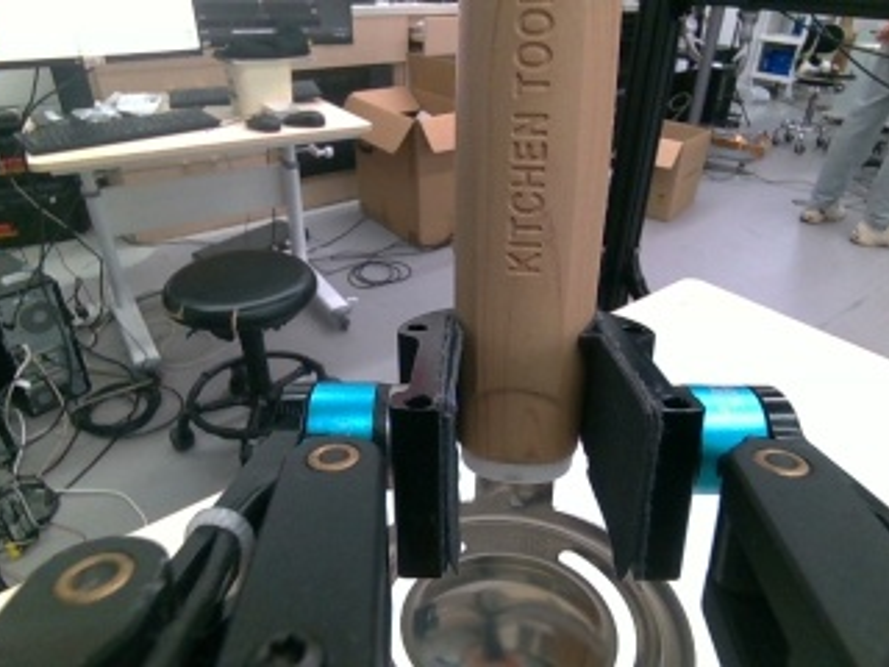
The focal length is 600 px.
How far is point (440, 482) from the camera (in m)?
0.078
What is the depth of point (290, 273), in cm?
127.9
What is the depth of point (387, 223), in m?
2.507
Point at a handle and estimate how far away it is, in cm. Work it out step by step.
Pixel: (526, 251)
Endpoints: (457, 227), (601, 235)
Span in the image = √((601 - 457)² + (235 - 227)²) = 144 px
Real span ≈ 2.3 cm
Distance = focal length × real span / span in the image = 600 × 2.3 / 144 = 9.6 cm
